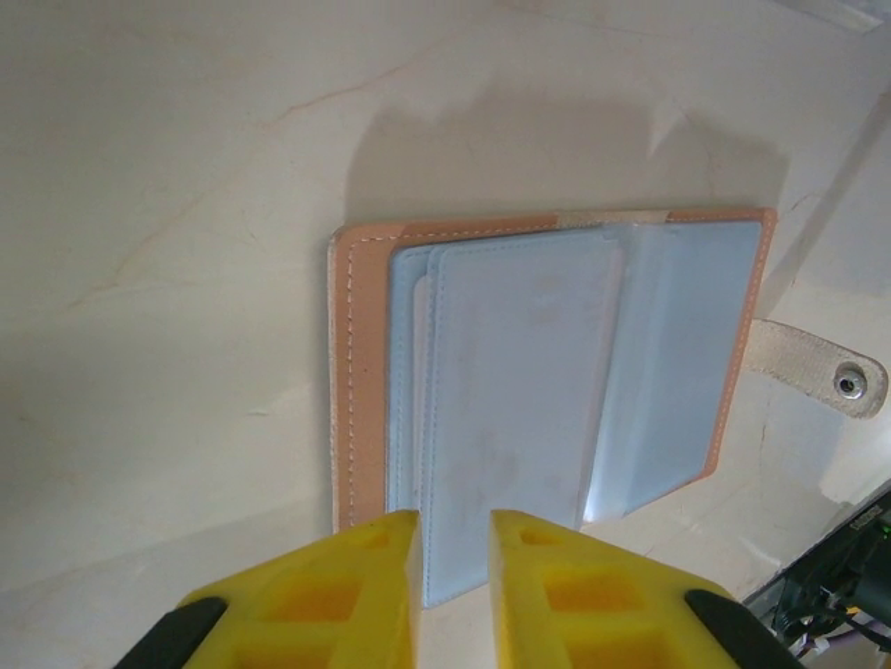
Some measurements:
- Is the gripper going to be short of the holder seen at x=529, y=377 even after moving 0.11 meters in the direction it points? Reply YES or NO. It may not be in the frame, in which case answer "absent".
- NO
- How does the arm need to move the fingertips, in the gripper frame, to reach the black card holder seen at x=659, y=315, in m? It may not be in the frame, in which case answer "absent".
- absent
